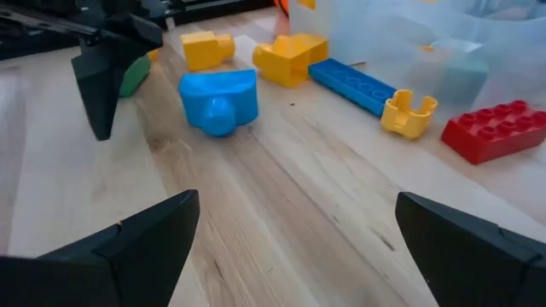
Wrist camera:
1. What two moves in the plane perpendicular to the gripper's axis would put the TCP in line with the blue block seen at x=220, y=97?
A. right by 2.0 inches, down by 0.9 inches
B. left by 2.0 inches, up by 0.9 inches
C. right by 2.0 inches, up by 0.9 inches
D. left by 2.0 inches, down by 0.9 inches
B.
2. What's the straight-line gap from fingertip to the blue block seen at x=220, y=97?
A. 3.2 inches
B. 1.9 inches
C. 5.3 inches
C.
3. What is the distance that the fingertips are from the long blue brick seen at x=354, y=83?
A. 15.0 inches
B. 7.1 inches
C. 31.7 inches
B.
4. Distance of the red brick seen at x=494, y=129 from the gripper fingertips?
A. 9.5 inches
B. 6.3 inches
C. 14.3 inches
B.
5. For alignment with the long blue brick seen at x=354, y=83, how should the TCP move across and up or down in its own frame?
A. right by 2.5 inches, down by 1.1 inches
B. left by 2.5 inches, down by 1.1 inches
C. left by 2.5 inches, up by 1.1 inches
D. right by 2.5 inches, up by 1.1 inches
D.
